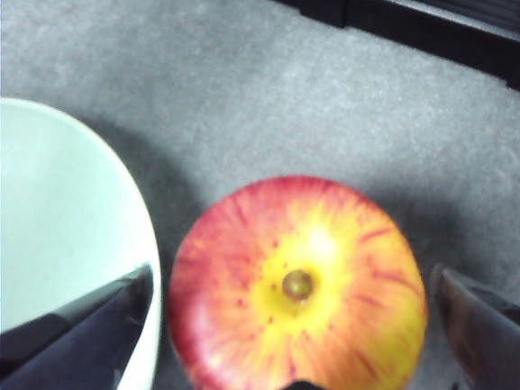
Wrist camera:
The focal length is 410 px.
To grasp the red apple at x=360, y=253, the jaws have to slide right.
